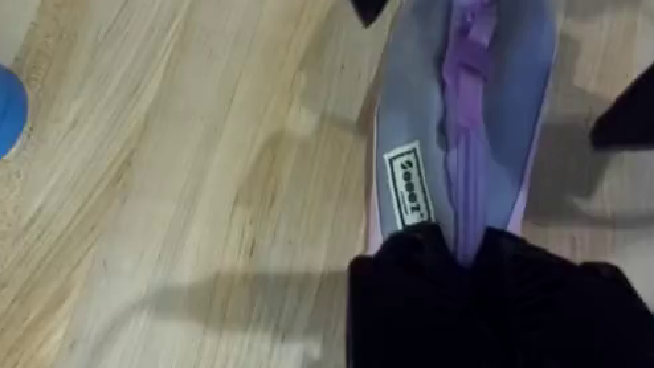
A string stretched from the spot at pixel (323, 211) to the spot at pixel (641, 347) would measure 0.17 metres.
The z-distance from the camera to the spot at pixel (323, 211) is 0.27 metres.
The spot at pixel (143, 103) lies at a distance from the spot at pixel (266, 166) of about 0.08 metres.
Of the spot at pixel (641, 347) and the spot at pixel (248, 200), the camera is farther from the spot at pixel (248, 200).
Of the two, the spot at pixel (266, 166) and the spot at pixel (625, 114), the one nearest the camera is the spot at pixel (625, 114).
